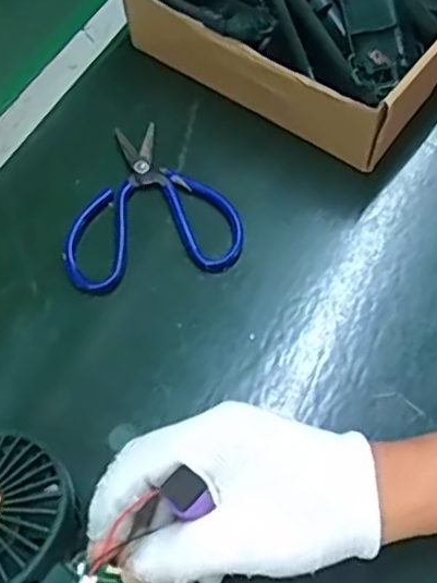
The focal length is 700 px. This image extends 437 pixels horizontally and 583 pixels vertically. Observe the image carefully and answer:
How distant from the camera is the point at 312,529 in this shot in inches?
12.07

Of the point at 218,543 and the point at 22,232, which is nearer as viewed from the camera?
the point at 218,543

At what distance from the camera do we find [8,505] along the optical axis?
1.115 feet

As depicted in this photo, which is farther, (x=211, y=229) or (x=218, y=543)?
(x=211, y=229)

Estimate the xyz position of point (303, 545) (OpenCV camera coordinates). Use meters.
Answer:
(0.036, 0.108, 0.306)

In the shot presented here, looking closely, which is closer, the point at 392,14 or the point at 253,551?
the point at 253,551

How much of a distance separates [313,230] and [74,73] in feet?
0.716

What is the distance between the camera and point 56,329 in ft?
1.402

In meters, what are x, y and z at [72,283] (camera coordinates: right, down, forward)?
(-0.091, -0.005, 0.438)

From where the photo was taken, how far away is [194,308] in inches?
16.93

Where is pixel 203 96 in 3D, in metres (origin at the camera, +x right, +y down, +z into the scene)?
(-0.011, -0.140, 0.495)

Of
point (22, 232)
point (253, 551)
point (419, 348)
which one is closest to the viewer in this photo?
point (253, 551)

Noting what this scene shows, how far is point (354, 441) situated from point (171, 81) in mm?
299

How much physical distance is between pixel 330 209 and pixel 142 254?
12.7cm

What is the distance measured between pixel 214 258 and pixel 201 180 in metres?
0.059

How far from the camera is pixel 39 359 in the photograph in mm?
420

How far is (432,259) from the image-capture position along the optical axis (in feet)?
1.426

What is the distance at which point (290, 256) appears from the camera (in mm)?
445

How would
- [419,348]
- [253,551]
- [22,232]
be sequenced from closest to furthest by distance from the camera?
[253,551]
[419,348]
[22,232]

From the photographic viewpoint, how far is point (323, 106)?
42.6 cm

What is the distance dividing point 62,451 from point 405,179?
0.274m

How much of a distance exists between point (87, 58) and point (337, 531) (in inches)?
15.04

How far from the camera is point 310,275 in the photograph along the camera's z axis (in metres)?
0.438
